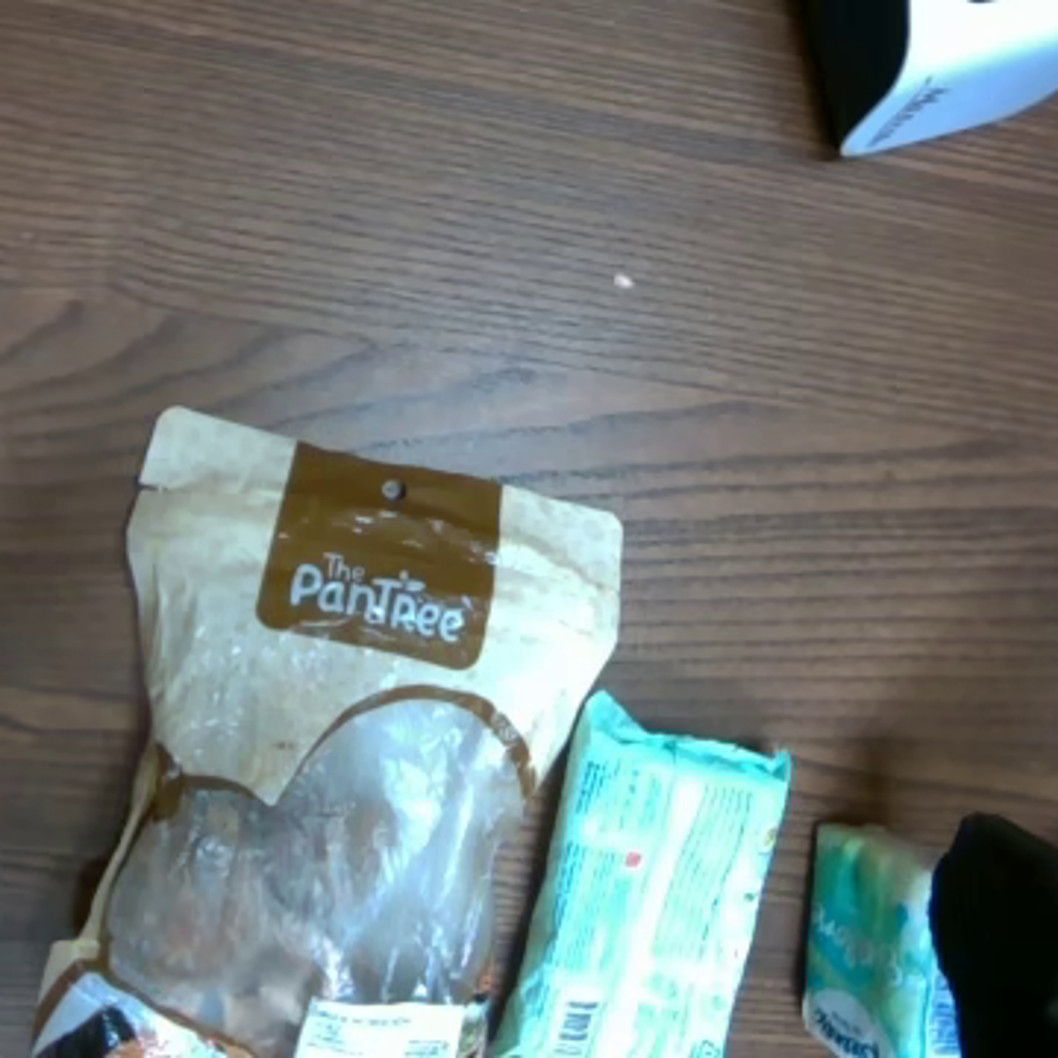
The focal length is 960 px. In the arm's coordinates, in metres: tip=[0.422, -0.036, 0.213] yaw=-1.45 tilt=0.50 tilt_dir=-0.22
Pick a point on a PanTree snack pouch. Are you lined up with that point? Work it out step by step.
PanTree snack pouch: at (383, 601)
Spot straight below the gripper: (307, 652)
Gap right in the image ≈ 0.023 m
Gap up in the image ≈ 0.014 m
Image right, in the arm's axes = (cos(yaw), sin(yaw)) = (cos(-1.45), sin(-1.45)) = (0.121, -0.993)
Image up, in the arm's axes = (-sin(yaw), cos(yaw)) = (0.993, 0.121)
Move = gap right * image right + gap up * image up = 0.023 * (0.121, -0.993) + 0.014 * (0.993, 0.121) = (0.017, -0.021) m
New position = tip + move = (0.422, -0.036) + (0.017, -0.021) = (0.439, -0.057) m
Distance to move = sqrt(0.017^2 + (-0.021)^2) = 0.027 m
Lined up (within 0.02 m)? 0.027 >= 0.02, so no
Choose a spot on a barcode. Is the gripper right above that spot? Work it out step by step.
Barcode: at (580, 1012)
Spot straight below the gripper: (307, 652)
Gap right in the image ≈ 0.089 m
Gap up in the image ≈ -0.117 m
Image right, in the arm's axes = (cos(yaw), sin(yaw)) = (cos(-1.45), sin(-1.45)) = (0.121, -0.993)
Image up, in the arm's axes = (-sin(yaw), cos(yaw)) = (0.993, 0.121)
Move = gap right * image right + gap up * image up = 0.089 * (0.121, -0.993) + (-0.117) * (0.993, 0.121) = (-0.105, -0.103) m
New position = tip + move = (0.422, -0.036) + (-0.105, -0.103) = (0.317, -0.139) m
Distance to move = sqrt((-0.105)^2 + (-0.103)^2) = 0.147 m
Lined up (within 0.02 m)? 0.147 >= 0.02, so no
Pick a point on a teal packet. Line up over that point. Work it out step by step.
Teal packet: at (671, 812)
Spot straight below the gripper: (307, 652)
Gap right in the image ≈ 0.117 m
Gap up in the image ≈ -0.052 m
Image right, in the arm's axes = (cos(yaw), sin(yaw)) = (cos(-1.45), sin(-1.45)) = (0.121, -0.993)
Image up, in the arm's axes = (-sin(yaw), cos(yaw)) = (0.993, 0.121)
Move = gap right * image right + gap up * image up = 0.117 * (0.121, -0.993) + (-0.052) * (0.993, 0.121) = (-0.037, -0.122) m
New position = tip + move = (0.422, -0.036) + (-0.037, -0.122) = (0.385, -0.158) m
Distance to move = sqrt((-0.037)^2 + (-0.122)^2) = 0.127 m
Already lined up (within 0.02 m)? 0.127 >= 0.02, so no
